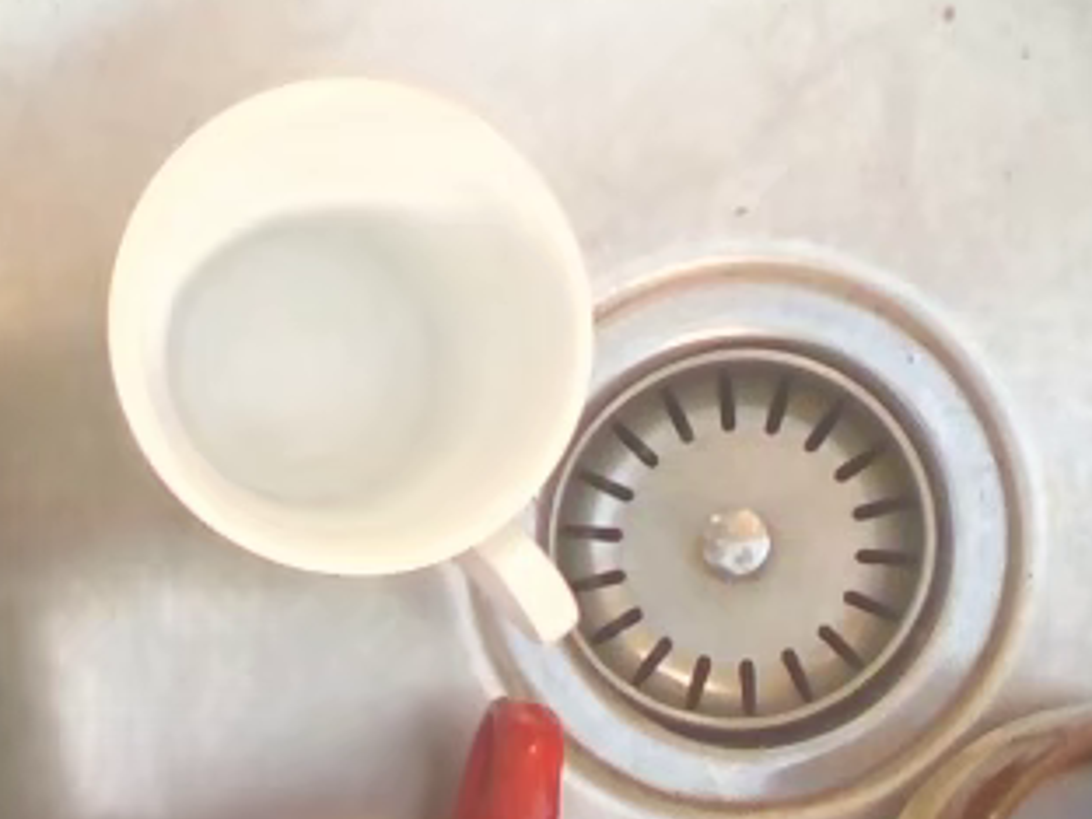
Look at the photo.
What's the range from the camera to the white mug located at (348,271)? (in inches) Roughly 16.9 in.
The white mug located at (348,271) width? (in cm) Roughly 8.4 cm.
